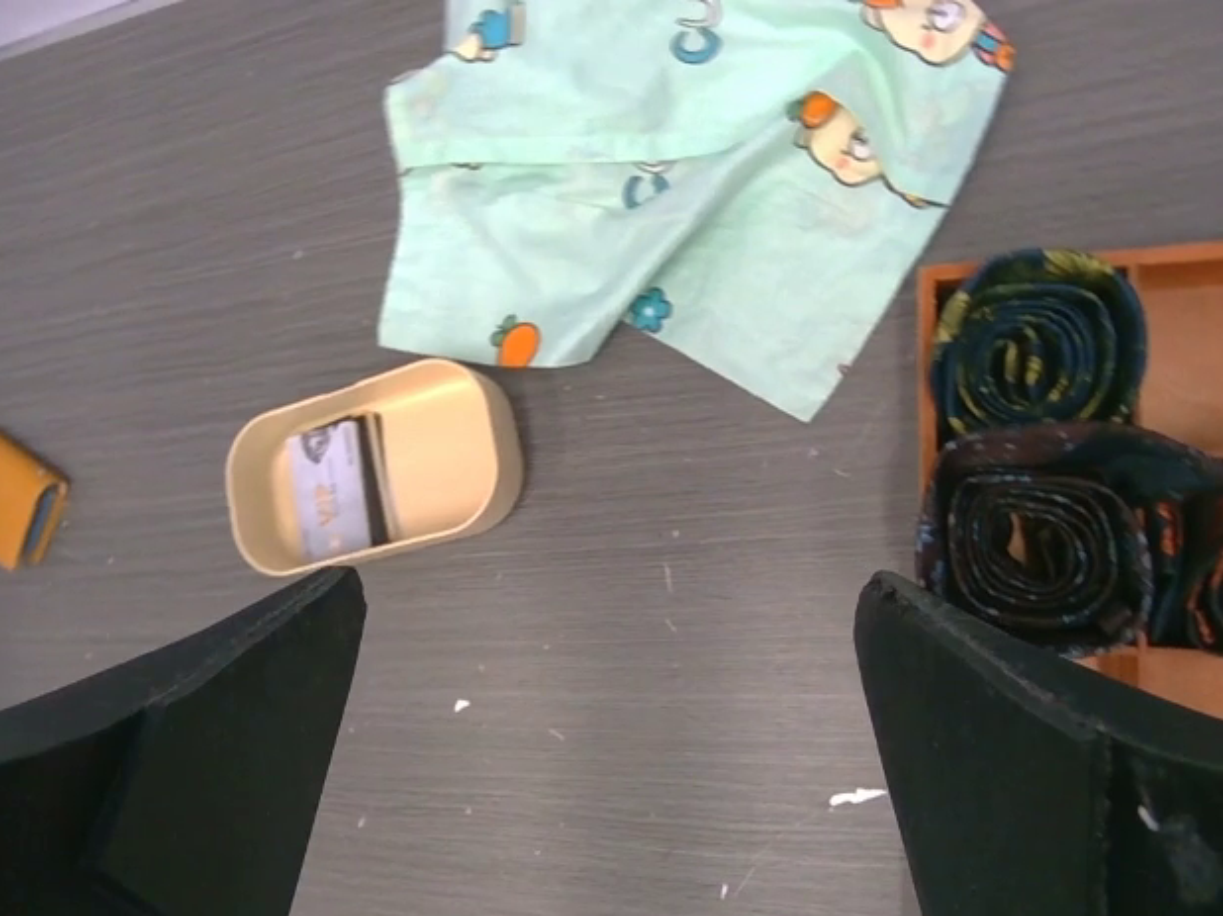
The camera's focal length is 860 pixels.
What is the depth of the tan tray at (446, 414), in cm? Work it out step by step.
Real span ≈ 10.5 cm
Opposite edges: (350, 387), (393, 552)
Span in pixels = √((393 − 350)² + (552 − 387)²) = 171 px
Depth = focal length × real span / span in pixels = 860 × 10.5 / 171 = 52.8 cm
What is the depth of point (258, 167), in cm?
59.8
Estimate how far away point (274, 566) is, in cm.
53.6
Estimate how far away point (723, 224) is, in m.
0.475
